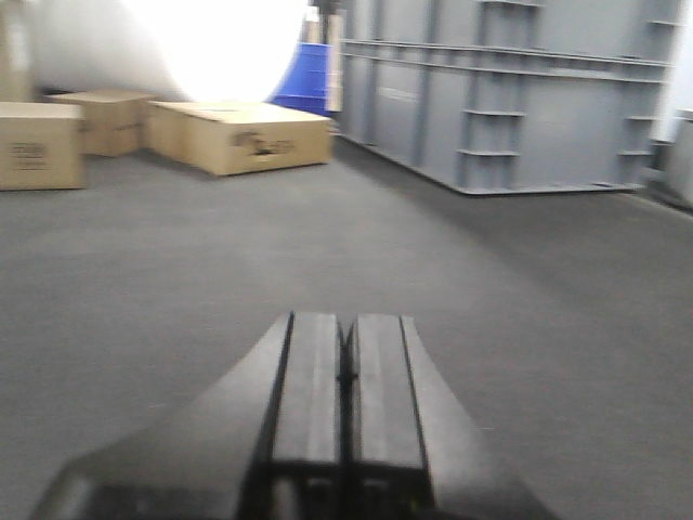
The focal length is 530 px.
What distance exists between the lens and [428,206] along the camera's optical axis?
2.577ft

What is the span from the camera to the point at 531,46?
2.651 feet

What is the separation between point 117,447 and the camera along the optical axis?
0.223 ft

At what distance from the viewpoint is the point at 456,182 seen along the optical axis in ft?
2.83

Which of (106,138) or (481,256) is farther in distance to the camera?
(106,138)

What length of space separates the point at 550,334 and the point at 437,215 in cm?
31.6

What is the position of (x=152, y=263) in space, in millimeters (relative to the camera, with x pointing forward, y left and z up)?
(541, 183, -27)

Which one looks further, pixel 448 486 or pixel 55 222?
pixel 55 222

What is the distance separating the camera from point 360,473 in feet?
0.23

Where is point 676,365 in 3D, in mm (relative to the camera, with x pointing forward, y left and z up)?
(438, -277, -104)

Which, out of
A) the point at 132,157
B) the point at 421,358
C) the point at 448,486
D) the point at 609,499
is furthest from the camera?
the point at 132,157

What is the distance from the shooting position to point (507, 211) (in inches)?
31.00

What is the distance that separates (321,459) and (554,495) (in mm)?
281

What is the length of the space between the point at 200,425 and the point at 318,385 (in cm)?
2.0

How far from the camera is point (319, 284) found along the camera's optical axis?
0.53 m

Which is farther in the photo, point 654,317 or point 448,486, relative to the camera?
point 654,317

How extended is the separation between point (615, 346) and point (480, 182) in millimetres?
438

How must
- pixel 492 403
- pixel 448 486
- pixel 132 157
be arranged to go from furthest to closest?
1. pixel 132 157
2. pixel 492 403
3. pixel 448 486

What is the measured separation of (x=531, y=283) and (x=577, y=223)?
0.24 metres

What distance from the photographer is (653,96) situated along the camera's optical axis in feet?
2.90

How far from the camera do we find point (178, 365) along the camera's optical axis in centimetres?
38.5

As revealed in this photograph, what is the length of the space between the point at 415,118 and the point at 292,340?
0.91 m

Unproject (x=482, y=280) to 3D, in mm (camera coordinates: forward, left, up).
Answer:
(569, -157, -46)
